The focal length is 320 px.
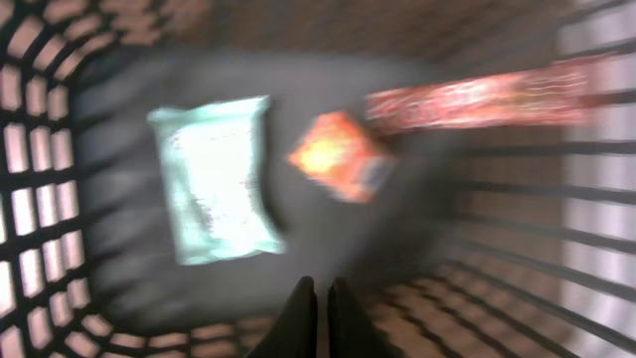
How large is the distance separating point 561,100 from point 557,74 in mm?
20

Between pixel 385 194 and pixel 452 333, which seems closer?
pixel 452 333

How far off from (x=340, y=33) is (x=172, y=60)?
14.2 cm

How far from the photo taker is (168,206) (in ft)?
0.89

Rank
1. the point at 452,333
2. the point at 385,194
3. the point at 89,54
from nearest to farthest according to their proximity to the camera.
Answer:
the point at 89,54, the point at 452,333, the point at 385,194

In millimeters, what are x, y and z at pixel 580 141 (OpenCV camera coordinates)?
(195, -29, 239)

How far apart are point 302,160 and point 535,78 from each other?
202 millimetres

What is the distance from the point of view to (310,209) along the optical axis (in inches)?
12.36

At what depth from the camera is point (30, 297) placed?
0.19 metres

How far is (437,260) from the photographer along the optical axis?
1.158 feet

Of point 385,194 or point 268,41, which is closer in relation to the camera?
point 268,41

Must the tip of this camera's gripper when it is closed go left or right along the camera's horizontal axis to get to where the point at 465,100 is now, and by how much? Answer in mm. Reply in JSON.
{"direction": "right", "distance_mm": 126}

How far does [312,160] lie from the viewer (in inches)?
11.80

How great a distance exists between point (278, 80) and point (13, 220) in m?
0.21

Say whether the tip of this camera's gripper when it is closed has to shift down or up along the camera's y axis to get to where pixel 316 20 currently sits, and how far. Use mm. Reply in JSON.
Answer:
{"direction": "up", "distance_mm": 150}

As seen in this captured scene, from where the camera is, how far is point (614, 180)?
0.22 m

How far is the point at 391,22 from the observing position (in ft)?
0.81

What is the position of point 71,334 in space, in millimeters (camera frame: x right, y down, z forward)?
(-172, 107, 220)

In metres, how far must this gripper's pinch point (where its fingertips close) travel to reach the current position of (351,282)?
0.25

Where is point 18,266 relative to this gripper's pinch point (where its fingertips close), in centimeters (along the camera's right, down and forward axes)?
(-17.5, 1.7, 9.1)

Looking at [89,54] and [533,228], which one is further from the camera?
[533,228]

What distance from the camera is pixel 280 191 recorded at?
304 millimetres

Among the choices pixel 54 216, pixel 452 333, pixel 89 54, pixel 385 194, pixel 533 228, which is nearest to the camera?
pixel 54 216

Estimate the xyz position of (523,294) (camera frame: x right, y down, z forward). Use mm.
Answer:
(178, 101, 280)

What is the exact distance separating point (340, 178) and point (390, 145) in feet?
0.24

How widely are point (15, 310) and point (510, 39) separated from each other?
0.39m

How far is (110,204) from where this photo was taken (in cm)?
25.7
